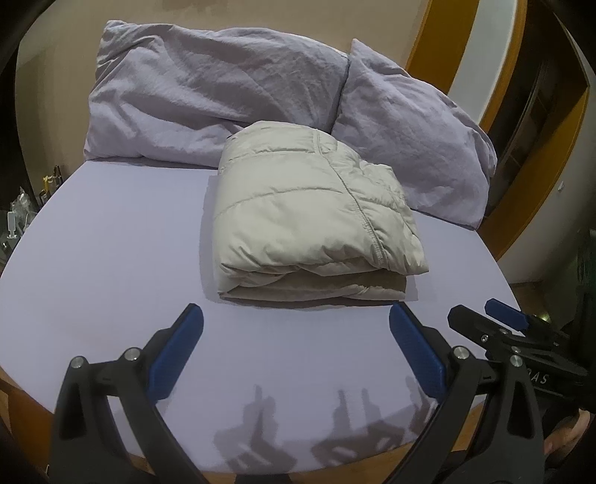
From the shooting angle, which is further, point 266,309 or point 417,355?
point 266,309

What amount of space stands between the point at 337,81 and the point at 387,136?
0.169 m

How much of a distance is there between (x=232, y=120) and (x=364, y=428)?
1.788 feet

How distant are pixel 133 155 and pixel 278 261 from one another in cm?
46.2

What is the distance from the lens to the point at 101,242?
0.814ft

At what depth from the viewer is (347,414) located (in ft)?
0.596

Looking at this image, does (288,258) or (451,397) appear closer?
(451,397)

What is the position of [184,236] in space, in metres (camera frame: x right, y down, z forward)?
(-0.160, -0.010, 0.299)

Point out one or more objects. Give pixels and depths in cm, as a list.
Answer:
- folded pale grey puffer jacket [313,220]: 22.5 cm
- lavender bed sheet [111,260]: 23.5 cm

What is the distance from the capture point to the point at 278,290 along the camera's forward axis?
0.829 feet

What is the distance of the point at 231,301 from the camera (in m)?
0.251

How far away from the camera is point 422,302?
31.6 centimetres

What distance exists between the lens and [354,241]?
8.78 inches

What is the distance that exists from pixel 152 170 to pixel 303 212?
1.241ft

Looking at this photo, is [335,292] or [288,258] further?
[335,292]

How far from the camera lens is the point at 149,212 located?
0.316m

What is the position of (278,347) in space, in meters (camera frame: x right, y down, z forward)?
(-0.019, 0.110, 0.224)

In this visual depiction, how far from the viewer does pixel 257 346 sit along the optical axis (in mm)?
220
